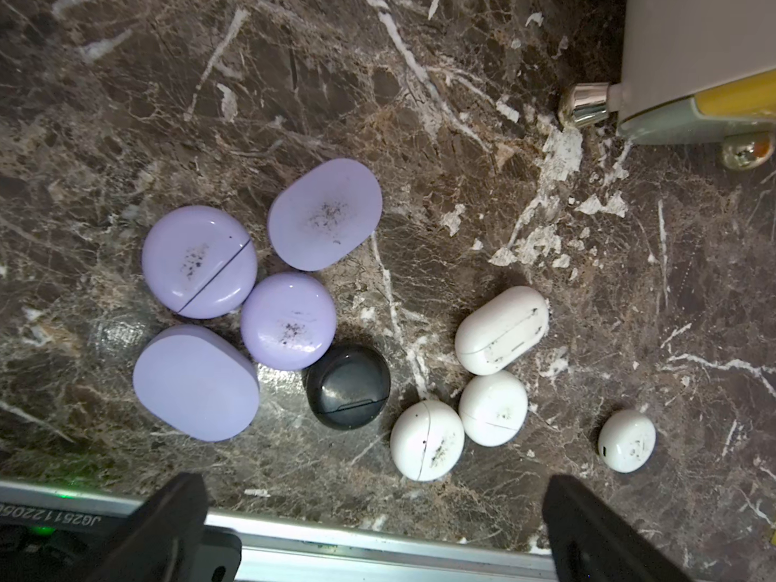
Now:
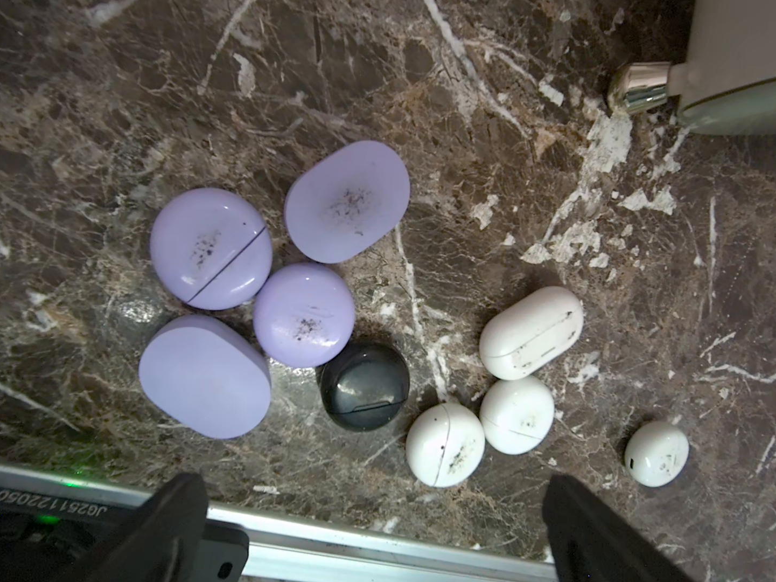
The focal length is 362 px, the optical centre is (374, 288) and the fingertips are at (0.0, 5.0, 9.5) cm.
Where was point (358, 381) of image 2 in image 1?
[342, 381]
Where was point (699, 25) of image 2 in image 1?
[629, 50]
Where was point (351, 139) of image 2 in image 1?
[327, 157]
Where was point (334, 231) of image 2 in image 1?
[314, 241]
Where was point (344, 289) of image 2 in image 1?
[326, 295]
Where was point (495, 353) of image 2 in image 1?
[469, 350]
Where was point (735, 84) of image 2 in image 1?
[656, 102]
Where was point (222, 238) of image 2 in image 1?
[210, 251]
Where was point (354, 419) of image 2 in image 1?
[339, 418]
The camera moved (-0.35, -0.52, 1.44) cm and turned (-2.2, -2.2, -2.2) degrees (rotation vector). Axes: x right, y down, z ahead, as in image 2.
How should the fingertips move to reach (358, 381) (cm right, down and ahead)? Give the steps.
In image 1: (342, 381)
Lens distortion: small
Without the rotation = (342, 381) rotated by (2.2, 2.2, 2.2) degrees = (353, 365)
Disparity in y = 365 - 381 = -16 px
Pixels from centre = 365 - 288 = 77 px
Depth = (focal length · move down - pixels from centre · move ahead) / disparity = (362 · (-0.52) - 77 · 1.44) / (-16) = (-188.24 - 110.88) / (-16) = -299.12 / (-16) = 18.7 cm
Right of the camera ≈ -0.8 cm
Down from the camera ≈ 4.5 cm
Offset = (right, down, depth) - fingertips = (-0.8, 4.5, 18.7) - (0.0, 5.0, 9.5) = (-0.8, -0.5, 9.2) cm
Between the fingers? no
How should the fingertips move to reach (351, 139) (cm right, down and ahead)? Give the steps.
In image 1: (327, 157)
Lens distortion: small
Without the rotation = (327, 157) rotated by (2.2, 2.2, 2.2) degrees = (346, 140)
Disparity in x = 346 - 351 = -5 px, too small to triangulate
Depth by eye ≈ 17.6 cm
Right of the camera ≈ -1.1 cm
Down from the camera ≈ -6.8 cm
Offset = (right, down, depth) - fingertips = (-1.1, -6.8, 17.6) - (0.0, 5.0, 9.5) = (-1.1, -11.8, 8.1) cm
Between the fingers? no
